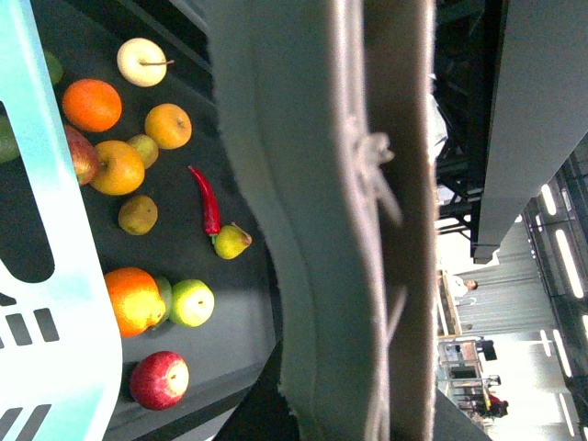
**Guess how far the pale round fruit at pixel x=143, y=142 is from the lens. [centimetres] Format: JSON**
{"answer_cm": 60.3}

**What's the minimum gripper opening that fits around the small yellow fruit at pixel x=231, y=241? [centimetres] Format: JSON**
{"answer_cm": 7.1}

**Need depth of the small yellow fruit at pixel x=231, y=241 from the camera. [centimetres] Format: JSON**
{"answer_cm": 75.7}

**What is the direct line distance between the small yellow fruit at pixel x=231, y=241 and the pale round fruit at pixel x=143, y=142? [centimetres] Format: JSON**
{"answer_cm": 25.9}

